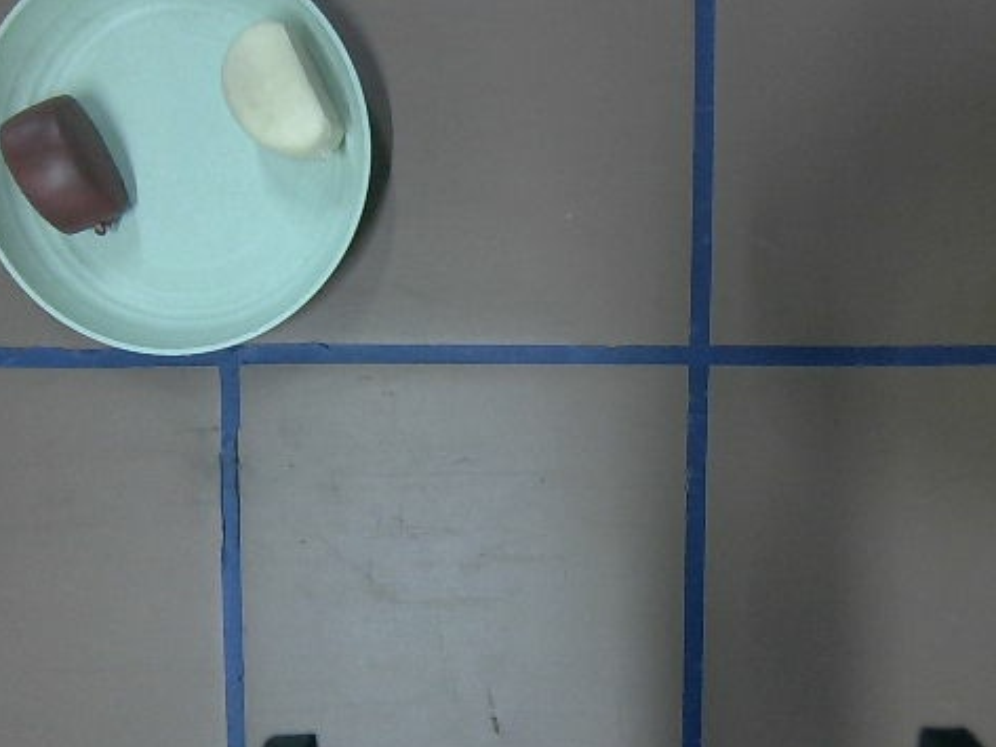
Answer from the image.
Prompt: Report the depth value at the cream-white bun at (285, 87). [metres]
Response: 0.449 metres

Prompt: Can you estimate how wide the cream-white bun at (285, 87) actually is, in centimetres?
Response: 4.4 centimetres

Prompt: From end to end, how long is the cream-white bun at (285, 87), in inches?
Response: 2.5 inches

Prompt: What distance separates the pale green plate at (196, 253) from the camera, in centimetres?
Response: 49.6 centimetres

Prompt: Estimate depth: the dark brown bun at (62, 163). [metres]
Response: 0.456 metres

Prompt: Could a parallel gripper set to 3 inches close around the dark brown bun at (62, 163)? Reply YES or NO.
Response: YES

